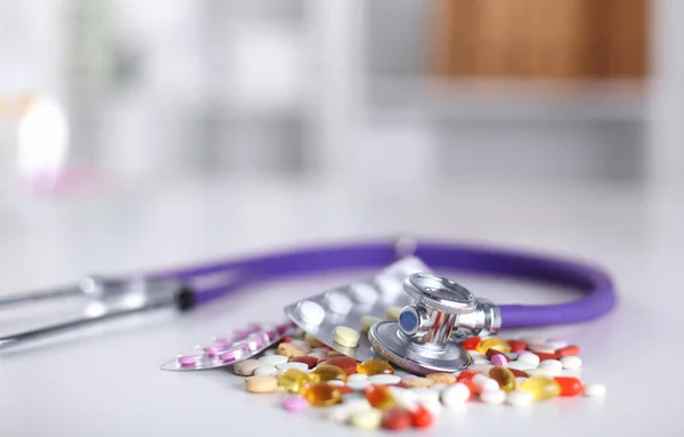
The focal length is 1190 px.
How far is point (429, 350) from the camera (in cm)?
51.4
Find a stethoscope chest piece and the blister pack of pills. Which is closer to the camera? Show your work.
Stethoscope chest piece: at (426, 326), depth: about 50.7 cm
Blister pack of pills: at (356, 308), depth: about 56.9 cm
Comparison: 50.7 < 56.9
Answer: stethoscope chest piece
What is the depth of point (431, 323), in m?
0.506
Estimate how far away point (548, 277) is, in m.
0.706
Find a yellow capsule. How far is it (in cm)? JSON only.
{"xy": [540, 388], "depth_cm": 49.1}
